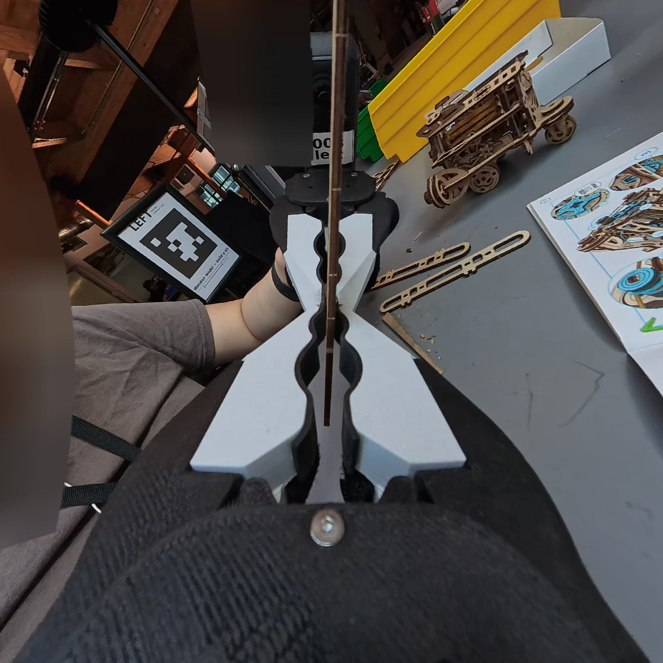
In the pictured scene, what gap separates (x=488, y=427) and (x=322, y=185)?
21.3 centimetres

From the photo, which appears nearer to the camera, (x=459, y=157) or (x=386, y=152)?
(x=459, y=157)

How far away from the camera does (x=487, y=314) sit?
0.19 meters

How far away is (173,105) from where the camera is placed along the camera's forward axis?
4.827 ft

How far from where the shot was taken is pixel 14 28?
2787 millimetres

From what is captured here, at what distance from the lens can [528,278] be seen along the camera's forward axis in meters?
0.18

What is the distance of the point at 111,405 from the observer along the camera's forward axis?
316mm

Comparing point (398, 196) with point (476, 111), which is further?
point (398, 196)

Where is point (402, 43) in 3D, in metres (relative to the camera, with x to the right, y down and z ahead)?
(1.065, -4.343, 4.226)

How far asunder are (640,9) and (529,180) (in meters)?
0.26

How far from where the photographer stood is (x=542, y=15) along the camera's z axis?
1.285 feet

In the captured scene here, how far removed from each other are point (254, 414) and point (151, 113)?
599.5 cm

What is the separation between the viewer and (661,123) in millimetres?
187

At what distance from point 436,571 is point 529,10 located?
0.65m

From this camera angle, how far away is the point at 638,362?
0.12 meters

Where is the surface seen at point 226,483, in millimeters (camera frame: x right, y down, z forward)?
(-22, 32, 61)

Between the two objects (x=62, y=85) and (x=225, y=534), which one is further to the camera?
(x=62, y=85)
